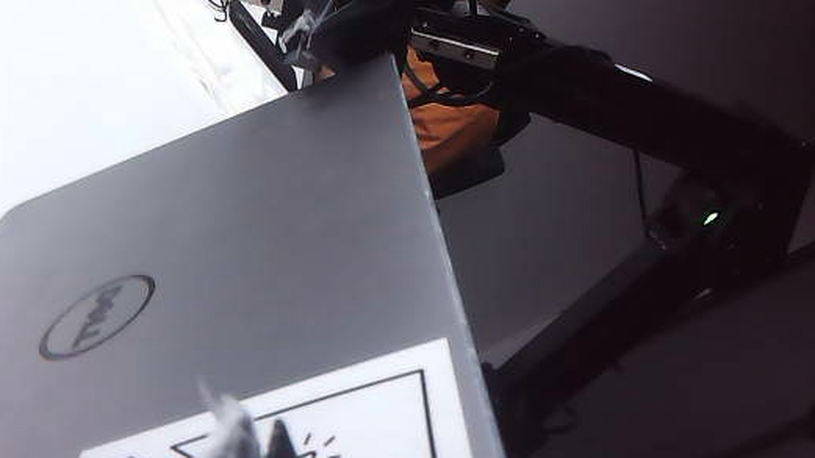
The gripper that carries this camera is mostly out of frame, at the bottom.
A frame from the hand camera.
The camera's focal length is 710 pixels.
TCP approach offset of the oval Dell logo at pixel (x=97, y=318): 112 millimetres.
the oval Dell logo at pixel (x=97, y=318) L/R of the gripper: Left.
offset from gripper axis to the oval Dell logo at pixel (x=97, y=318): Left by 66 millimetres / down by 76 millimetres.
